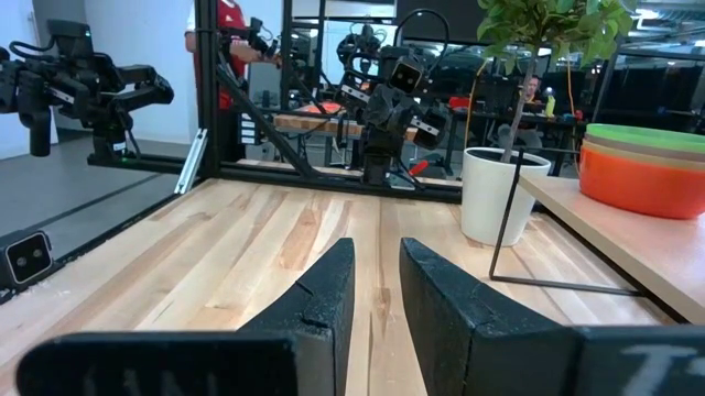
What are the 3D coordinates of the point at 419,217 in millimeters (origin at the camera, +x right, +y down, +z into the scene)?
(130, 34, 667)

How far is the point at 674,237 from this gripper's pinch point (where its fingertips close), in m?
0.282

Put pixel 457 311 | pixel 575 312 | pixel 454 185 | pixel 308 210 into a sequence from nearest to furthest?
pixel 457 311, pixel 575 312, pixel 308 210, pixel 454 185

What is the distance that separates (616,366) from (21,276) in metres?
0.489

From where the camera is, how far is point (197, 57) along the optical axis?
0.712m

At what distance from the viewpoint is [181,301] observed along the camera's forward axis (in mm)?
379

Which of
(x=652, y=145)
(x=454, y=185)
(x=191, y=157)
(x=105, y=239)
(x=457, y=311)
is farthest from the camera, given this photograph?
(x=454, y=185)

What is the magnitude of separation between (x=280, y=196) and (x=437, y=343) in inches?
25.89

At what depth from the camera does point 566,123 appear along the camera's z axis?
4.422 meters

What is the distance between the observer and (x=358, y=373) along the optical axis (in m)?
0.308

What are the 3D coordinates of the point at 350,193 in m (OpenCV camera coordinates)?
(0.005, -0.013, 0.765)

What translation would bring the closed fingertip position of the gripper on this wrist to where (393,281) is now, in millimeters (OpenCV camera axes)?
(46, 85, 344)

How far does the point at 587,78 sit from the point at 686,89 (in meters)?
0.995

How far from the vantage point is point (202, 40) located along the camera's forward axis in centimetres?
70.0

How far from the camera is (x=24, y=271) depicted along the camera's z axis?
0.366m

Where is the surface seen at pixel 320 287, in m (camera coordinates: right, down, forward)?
(-0.006, 0.018, 0.073)

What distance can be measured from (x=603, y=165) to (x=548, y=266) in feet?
0.778

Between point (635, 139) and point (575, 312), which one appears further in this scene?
point (575, 312)

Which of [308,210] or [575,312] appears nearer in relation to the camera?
[575,312]

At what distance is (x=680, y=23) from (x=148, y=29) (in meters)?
5.748

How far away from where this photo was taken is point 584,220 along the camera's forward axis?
0.290 meters

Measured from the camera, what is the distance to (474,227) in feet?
1.921

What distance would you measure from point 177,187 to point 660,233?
0.702m

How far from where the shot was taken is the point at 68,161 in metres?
3.535

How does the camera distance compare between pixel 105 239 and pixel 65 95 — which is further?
pixel 65 95

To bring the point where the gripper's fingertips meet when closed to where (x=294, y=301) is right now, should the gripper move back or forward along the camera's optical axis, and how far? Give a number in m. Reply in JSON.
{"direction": "back", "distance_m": 0.042}

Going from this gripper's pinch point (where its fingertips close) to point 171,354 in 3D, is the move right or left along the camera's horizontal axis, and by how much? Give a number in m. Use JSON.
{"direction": "left", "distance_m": 0.027}
